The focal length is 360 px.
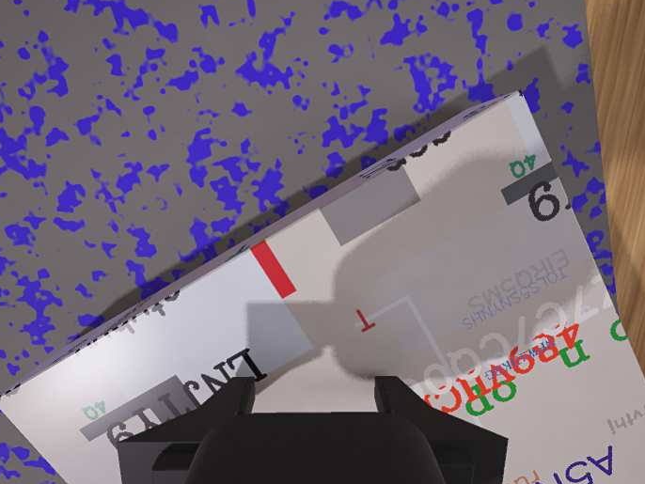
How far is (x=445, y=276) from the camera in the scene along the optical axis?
14.5cm

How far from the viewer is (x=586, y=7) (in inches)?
6.75

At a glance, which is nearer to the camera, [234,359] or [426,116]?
[234,359]

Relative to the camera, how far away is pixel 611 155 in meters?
0.19

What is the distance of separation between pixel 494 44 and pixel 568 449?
0.629 ft

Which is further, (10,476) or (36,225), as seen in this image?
(10,476)

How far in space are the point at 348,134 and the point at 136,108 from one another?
10.2 cm

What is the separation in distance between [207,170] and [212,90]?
0.04 m

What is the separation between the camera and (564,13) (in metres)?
0.17

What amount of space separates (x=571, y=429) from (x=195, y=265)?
0.639 feet

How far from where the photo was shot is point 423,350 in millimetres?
151

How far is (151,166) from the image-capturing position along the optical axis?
0.18 meters

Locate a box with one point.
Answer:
(385, 295)

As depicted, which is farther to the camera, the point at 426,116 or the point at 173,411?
the point at 426,116

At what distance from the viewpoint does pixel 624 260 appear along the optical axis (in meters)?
0.20

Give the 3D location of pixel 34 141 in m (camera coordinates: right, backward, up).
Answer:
(-0.139, -0.174, 0.048)

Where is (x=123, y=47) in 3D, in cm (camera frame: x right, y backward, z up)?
(-9.2, -16.7, 9.0)

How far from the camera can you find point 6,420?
0.20 metres
